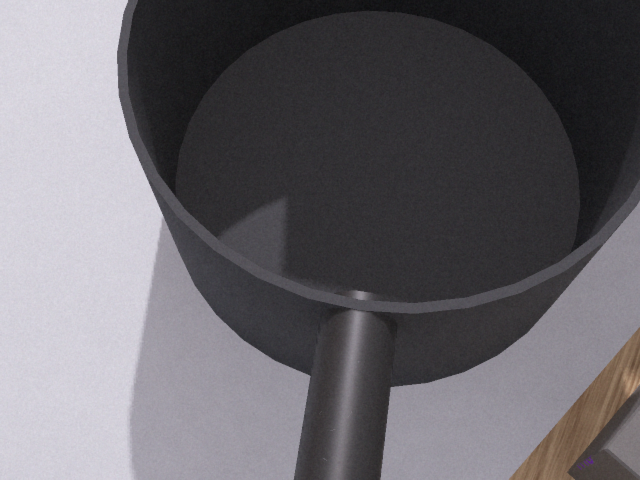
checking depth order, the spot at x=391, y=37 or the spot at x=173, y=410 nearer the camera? the spot at x=173, y=410
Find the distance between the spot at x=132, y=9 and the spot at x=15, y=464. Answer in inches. about 6.4in
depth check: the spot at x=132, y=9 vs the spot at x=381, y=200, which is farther the spot at x=381, y=200
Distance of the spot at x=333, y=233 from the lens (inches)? about 14.4in
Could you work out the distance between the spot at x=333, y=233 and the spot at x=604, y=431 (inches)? about 4.8in
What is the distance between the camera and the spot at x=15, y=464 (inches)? about 13.2in
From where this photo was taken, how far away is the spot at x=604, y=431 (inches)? about 12.9in
